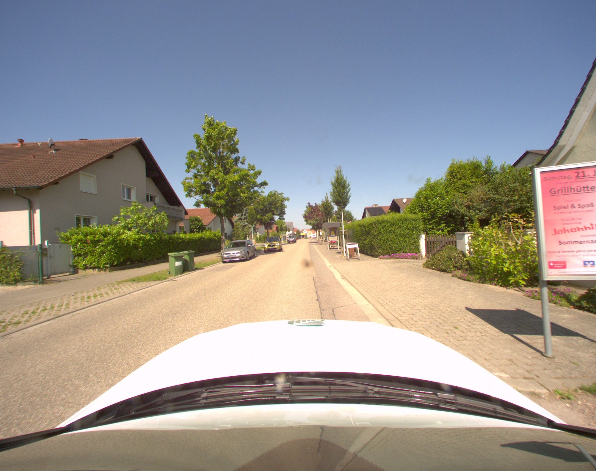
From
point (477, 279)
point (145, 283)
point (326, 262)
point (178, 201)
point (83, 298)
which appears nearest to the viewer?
point (477, 279)

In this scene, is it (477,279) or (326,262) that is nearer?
(477,279)

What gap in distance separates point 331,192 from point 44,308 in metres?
13.5

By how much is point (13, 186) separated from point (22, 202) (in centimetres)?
97

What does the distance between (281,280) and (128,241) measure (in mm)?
11361

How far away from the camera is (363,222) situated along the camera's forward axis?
14.6 metres

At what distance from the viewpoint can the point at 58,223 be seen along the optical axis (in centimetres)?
1321

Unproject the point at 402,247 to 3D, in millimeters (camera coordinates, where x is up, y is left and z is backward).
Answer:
(-666, -5929, -12613)

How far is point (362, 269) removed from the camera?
9264mm

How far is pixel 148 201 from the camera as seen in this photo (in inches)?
782

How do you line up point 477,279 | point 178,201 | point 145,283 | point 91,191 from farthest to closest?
1. point 178,201
2. point 91,191
3. point 145,283
4. point 477,279

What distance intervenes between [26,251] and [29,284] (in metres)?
1.27

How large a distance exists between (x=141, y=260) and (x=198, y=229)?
14.8 m

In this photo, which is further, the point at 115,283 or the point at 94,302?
the point at 115,283

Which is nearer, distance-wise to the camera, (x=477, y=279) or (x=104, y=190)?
(x=477, y=279)

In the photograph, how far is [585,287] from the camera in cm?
378

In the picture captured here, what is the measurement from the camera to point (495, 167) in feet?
45.3

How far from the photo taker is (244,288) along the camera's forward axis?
6847 mm

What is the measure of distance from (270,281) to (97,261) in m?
10.9

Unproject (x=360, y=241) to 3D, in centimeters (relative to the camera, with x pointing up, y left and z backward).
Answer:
(-41, -456, -1633)

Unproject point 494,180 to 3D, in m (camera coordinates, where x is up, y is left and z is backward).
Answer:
(3.23, -11.75, -13.23)

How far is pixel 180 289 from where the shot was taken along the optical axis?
7.33 metres

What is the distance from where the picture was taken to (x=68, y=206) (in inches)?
544
